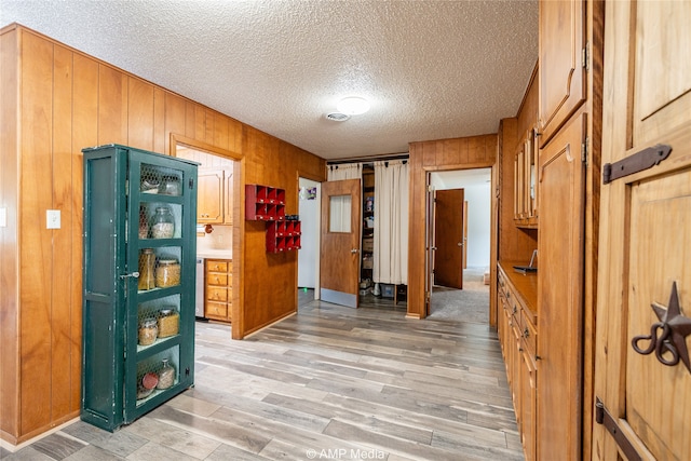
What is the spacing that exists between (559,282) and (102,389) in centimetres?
261

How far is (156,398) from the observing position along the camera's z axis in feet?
7.34

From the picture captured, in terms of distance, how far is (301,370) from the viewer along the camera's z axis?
9.32ft

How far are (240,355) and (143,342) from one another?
1104mm

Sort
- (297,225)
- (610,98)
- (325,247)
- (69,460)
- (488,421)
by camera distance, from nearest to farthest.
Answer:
(610,98), (69,460), (488,421), (297,225), (325,247)

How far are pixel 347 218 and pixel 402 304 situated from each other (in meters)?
1.69

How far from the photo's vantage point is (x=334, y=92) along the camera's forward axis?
2770mm

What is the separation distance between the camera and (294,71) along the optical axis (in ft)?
7.90

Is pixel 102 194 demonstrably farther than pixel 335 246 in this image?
No

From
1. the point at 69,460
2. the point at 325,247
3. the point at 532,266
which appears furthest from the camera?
the point at 325,247

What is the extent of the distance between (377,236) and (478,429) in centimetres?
369

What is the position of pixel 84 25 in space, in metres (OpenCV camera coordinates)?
(-1.50, -1.18, 1.84)

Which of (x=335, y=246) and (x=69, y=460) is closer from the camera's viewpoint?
(x=69, y=460)

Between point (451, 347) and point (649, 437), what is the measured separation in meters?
2.98

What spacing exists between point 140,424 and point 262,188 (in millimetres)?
2507

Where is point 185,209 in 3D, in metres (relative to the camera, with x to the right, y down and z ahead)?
(-1.22, -0.16, 2.42)

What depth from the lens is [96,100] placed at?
2.20 meters

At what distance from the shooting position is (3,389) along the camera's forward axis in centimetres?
190

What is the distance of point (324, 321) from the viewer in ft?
14.1

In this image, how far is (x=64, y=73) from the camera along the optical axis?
79.7 inches

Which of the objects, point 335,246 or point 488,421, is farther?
point 335,246

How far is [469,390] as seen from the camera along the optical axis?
2510 millimetres

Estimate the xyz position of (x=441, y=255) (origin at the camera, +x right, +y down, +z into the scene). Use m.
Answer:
(2.08, 0.54, 6.94)
